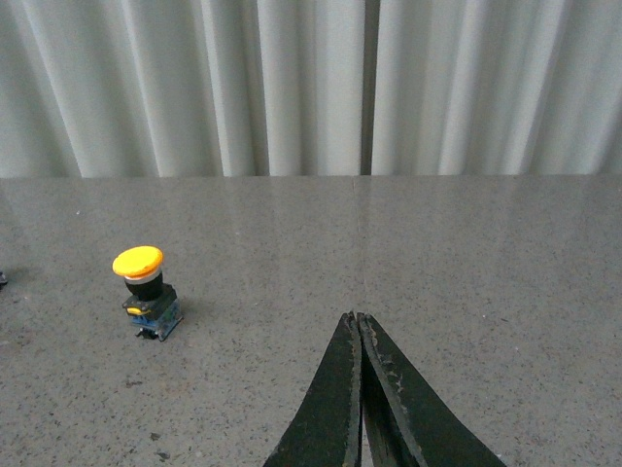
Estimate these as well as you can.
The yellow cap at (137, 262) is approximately 3.8 centimetres in width.
